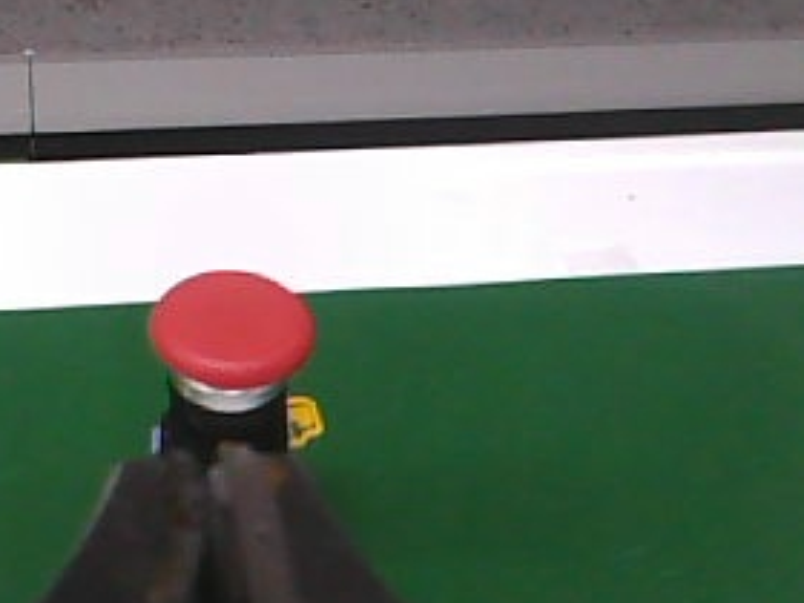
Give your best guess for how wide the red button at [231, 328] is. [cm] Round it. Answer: roughly 4 centimeters
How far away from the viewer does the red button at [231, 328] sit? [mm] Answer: The red button at [231, 328] sits about 302 millimeters away.
